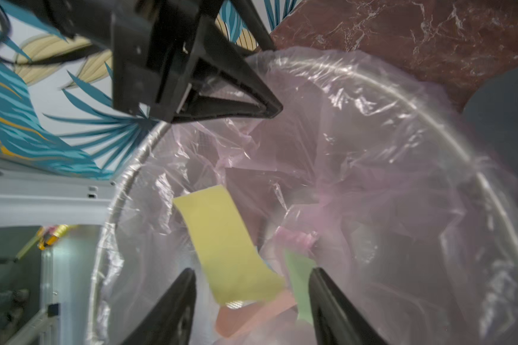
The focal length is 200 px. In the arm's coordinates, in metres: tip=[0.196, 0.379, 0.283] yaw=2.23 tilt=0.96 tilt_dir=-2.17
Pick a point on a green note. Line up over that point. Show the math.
Green note: at (301, 265)
Spot straight below the gripper: (304, 269)
Gap right in the picture ≈ -0.004 m
Gap up in the picture ≈ 0.003 m
Picture right, in the arm's axes = (cos(yaw), sin(yaw)) = (cos(2.23), sin(2.23)) = (-0.612, 0.790)
Picture up, in the arm's axes = (-sin(yaw), cos(yaw)) = (-0.790, -0.612)
Move = gap right × picture right + gap up × picture up = -0.004 × (-0.612, 0.790) + 0.003 × (-0.790, -0.612) = (0.000, -0.005) m
Goal = tip + move = (0.196, 0.379) + (0.000, -0.005) = (0.196, 0.374) m
Length of the move = √(0.000² + (-0.005)²) = 0.005 m
Lined up before the move (within 0.02 m)? 0.005 < 0.02, so yes
